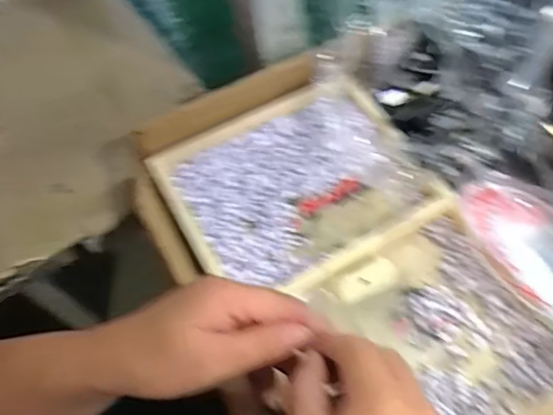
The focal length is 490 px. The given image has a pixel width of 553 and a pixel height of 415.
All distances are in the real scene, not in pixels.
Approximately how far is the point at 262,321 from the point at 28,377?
0.12 metres

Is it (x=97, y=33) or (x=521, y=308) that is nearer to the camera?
(x=521, y=308)

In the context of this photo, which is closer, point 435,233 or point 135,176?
point 435,233

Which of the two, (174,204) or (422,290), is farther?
(174,204)

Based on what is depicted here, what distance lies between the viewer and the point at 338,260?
0.37 meters

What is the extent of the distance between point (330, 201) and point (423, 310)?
11.9 cm

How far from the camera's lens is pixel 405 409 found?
0.681 ft

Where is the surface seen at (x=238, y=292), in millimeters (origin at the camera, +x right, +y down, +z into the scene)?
(-20, 47, 272)

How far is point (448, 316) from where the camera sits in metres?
0.34

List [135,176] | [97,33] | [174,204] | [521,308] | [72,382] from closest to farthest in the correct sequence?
[72,382], [521,308], [174,204], [135,176], [97,33]

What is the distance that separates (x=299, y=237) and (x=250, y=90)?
14.0 cm

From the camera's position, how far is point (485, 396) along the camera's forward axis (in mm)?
311

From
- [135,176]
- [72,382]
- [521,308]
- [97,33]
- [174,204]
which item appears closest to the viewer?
[72,382]

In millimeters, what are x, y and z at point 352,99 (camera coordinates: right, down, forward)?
(69, -96, 437)

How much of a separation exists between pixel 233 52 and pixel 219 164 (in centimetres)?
19.6

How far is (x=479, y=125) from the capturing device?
381 millimetres

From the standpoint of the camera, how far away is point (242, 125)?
1.455 feet

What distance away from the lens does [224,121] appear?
0.45 metres

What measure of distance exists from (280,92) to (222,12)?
18.0cm

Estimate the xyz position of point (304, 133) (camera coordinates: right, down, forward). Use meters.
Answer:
(0.026, -0.066, 0.440)

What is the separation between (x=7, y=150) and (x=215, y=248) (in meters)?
0.24

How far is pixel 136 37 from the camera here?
56.2 centimetres

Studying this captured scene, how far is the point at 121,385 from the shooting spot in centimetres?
26.0
